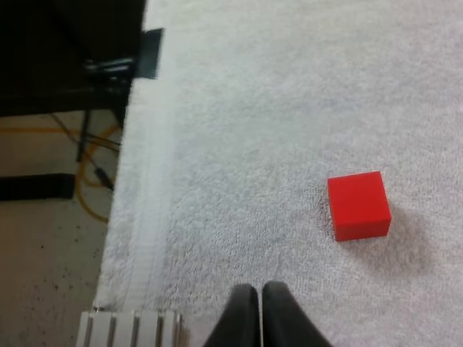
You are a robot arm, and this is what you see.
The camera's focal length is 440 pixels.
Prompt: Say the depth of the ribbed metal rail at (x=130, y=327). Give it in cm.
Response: It's roughly 33 cm from the lens.

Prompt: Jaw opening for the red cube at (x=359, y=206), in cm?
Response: Probably around 4 cm.

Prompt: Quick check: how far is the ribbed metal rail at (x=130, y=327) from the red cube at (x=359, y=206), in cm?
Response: The distance is about 19 cm.

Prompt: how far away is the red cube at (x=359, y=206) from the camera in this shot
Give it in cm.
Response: It's 31 cm away.

